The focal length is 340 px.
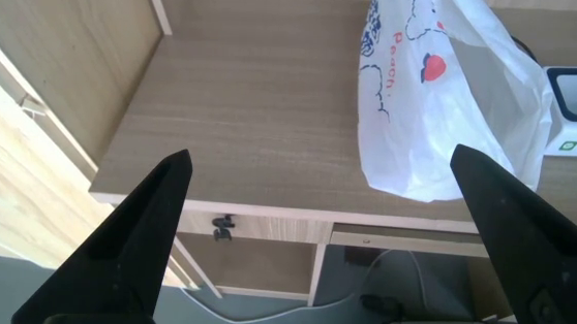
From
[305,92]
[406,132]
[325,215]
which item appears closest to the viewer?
[406,132]

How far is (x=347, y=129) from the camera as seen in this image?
0.49 metres

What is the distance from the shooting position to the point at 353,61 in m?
0.58

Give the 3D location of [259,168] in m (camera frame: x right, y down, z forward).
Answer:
(-0.039, 0.009, 0.448)

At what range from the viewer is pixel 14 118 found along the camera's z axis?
38.3cm

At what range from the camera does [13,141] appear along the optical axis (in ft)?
1.40

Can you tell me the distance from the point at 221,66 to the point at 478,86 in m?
0.39

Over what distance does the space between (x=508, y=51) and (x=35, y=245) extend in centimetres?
106.5

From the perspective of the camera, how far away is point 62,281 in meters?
0.07

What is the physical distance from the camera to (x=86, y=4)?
1.416 ft

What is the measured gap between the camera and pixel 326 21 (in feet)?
2.11

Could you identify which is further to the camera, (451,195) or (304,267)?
(304,267)

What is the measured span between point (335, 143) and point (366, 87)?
8.6cm

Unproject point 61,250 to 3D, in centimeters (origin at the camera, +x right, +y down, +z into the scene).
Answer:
(-57.6, 22.4, 84.9)

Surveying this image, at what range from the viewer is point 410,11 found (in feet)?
1.25

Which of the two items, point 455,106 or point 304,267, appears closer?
point 455,106

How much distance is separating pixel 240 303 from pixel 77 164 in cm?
70.5

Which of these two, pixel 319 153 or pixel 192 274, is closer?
pixel 319 153

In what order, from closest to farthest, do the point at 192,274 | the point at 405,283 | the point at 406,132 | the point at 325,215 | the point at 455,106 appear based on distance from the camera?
the point at 455,106 → the point at 406,132 → the point at 325,215 → the point at 192,274 → the point at 405,283

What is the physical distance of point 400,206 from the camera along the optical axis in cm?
41.8

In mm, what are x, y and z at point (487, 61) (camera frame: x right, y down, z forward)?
(265, -134, 455)

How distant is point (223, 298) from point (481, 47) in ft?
3.00

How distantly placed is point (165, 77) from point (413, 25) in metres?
0.38
